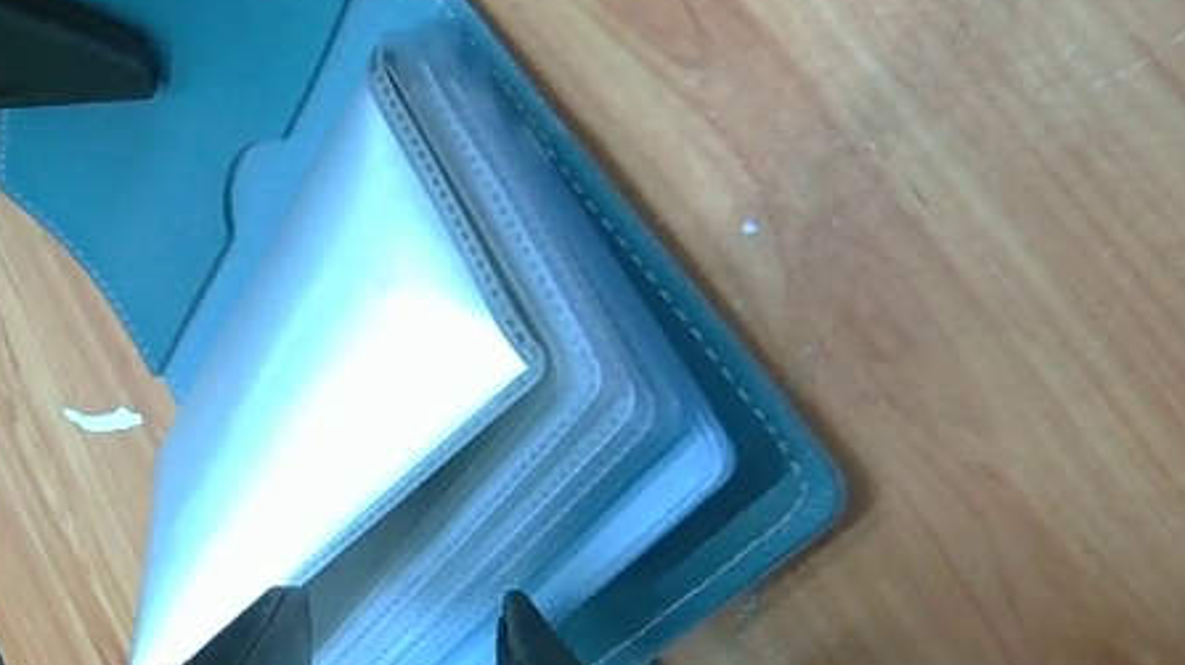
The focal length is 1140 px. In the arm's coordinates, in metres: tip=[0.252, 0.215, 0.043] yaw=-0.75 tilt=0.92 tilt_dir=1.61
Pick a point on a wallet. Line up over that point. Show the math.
Wallet: at (486, 417)
Going straight down, the gripper lands at: (440, 594)
Offset right in the image: about 0.014 m
Offset up in the image: about 0.028 m
Image right, in the arm's axes = (cos(yaw), sin(yaw)) = (cos(-0.75), sin(-0.75)) = (0.732, -0.682)
Image up, in the arm's axes = (-sin(yaw), cos(yaw)) = (0.682, 0.732)
Move = offset right * image right + offset up * image up = 0.014 * (0.732, -0.682) + 0.028 * (0.682, 0.732) = (0.029, 0.011) m
New position = tip + move = (0.252, 0.215) + (0.029, 0.011) = (0.281, 0.226) m
Distance to move = sqrt(0.029^2 + 0.011^2) = 0.031 m
Lined up to begin with (within 0.02 m)? 0.031 >= 0.02, so no
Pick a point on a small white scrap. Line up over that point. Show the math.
Small white scrap: at (110, 422)
Going straight down, the gripper lands at: (440, 594)
Offset right in the image: about -0.119 m
Offset up in the image: about 0.000 m
Image right, in the arm's axes = (cos(yaw), sin(yaw)) = (cos(-0.75), sin(-0.75)) = (0.732, -0.682)
Image up, in the arm's axes = (-sin(yaw), cos(yaw)) = (0.682, 0.732)
Move = offset right * image right + offset up * image up = -0.119 * (0.732, -0.682) + 0.000 * (0.682, 0.732) = (-0.087, 0.081) m
New position = tip + move = (0.252, 0.215) + (-0.087, 0.081) = (0.165, 0.296) m
Distance to move = sqrt((-0.087)^2 + 0.081^2) = 0.119 m
Lined up to begin with (within 0.02 m)? 0.119 >= 0.02, so no
